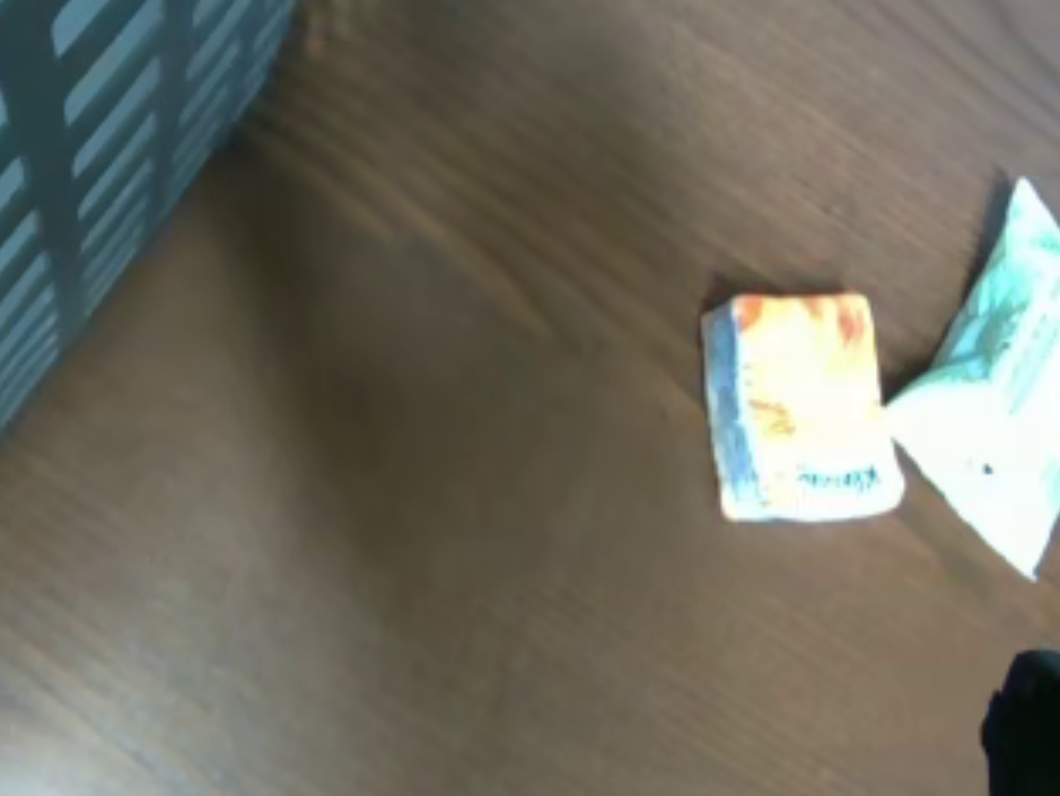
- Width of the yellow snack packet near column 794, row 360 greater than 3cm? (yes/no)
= Yes.
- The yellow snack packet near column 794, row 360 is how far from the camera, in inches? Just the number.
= 14.5
